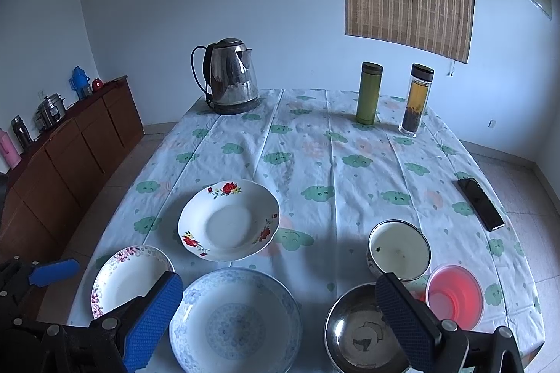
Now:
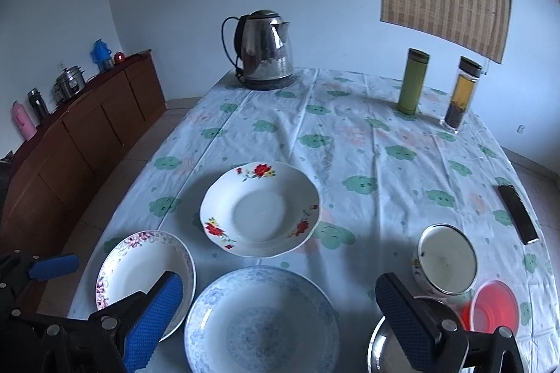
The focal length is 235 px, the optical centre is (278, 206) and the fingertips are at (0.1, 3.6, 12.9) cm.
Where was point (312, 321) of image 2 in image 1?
[278, 312]
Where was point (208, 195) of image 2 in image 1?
[184, 213]
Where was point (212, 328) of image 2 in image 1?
[193, 324]
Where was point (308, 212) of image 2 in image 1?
[270, 221]
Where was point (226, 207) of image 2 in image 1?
[200, 222]
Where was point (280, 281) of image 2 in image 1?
[247, 279]
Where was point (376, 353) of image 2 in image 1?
[334, 335]
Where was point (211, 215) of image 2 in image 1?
[187, 229]
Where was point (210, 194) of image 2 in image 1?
[186, 212]
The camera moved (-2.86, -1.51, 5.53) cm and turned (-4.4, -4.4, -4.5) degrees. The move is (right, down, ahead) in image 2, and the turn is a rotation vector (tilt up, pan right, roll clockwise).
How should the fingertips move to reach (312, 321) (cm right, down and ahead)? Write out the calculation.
Match in image 1: (278, 312)
Lens distortion: too large to triangulate
Depth by eye ≈ 25.4 cm
Right of the camera ≈ 4.1 cm
Down from the camera ≈ 13.7 cm
Offset = (right, down, depth) - fingertips = (4.1, 13.7, 25.4) - (0.1, 3.6, 12.9) = (4.0, 10.1, 12.5) cm
Between the fingers? no
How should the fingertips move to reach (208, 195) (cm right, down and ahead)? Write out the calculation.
Match in image 1: (184, 213)
Lens distortion: small
Corrected for the turn = (184, 213) rotated by (4.4, 4.4, 4.5) degrees = (205, 188)
Parallax in y = 188 - 195 = -7 px, too small to triangulate
Depth by eye ≈ 36.2 cm
Right of the camera ≈ -11.1 cm
Down from the camera ≈ -1.7 cm
Offset = (right, down, depth) - fingertips = (-11.1, -1.7, 36.2) - (0.1, 3.6, 12.9) = (-11.2, -5.3, 23.3) cm
Between the fingers? no
